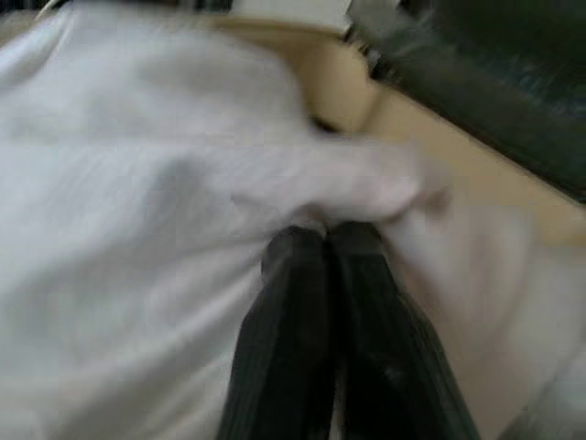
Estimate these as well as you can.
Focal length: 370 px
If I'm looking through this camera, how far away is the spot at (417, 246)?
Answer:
about 3.4 inches
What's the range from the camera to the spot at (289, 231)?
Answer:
about 3.1 inches
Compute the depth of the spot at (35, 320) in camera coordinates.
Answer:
about 3.3 inches
